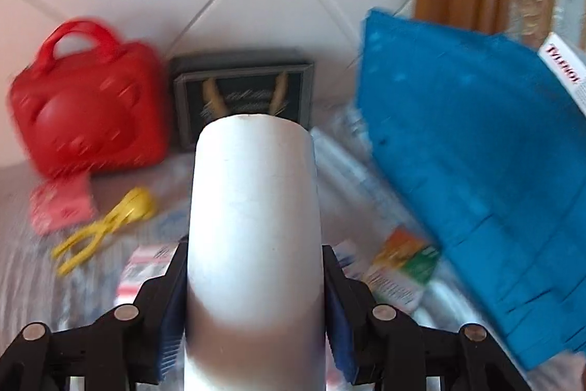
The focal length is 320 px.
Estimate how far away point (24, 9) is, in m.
0.459
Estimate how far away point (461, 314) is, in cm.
33.0
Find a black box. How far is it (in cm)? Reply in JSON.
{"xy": [214, 85], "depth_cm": 57.5}
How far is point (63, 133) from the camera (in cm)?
47.0
